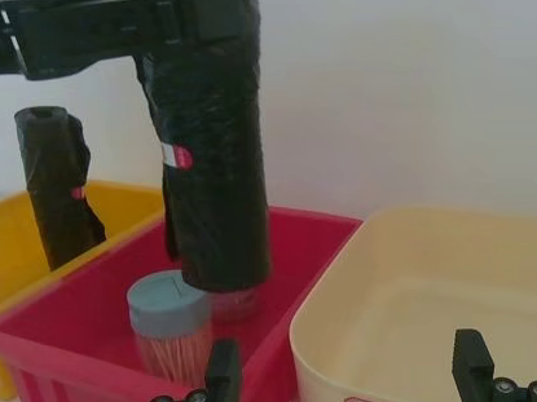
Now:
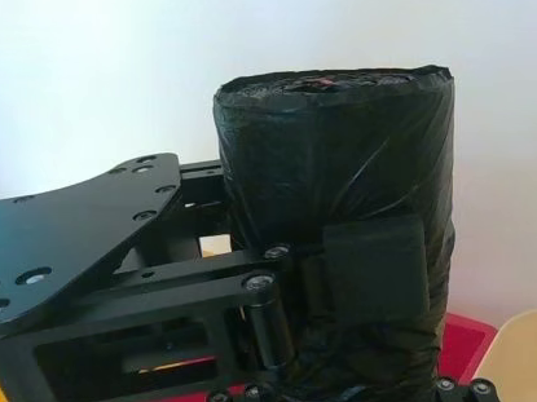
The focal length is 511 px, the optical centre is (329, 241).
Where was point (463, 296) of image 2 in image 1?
[339, 211]
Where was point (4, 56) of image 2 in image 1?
out of view
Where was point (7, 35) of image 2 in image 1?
out of view
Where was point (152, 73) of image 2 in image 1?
hidden
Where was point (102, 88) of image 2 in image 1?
out of view
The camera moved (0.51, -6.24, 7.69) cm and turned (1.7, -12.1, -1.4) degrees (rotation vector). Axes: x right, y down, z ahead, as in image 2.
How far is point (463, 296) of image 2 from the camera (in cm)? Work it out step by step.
Match in image 1: (339, 211)
Lens distortion: small
Without the rotation = (339, 211) rotated by (-1.7, 12.1, 1.4) degrees = (450, 227)
Shift in y = 227 - 296 = -69 px
Pixels from centre = 227 - 241 = -14 px
Depth = (focal length × move down - pixels from centre × move ahead) / shift = (511 × (-6.24) - (-14) × 7.69) / (-69) = (-3188.64 - (-107.66)) / (-69) = -3080.98 / (-69) = 44.7 cm
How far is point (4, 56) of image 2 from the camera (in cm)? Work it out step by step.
Match in image 1: out of view, so can't triangulate
Depth ≈ 65.3 cm
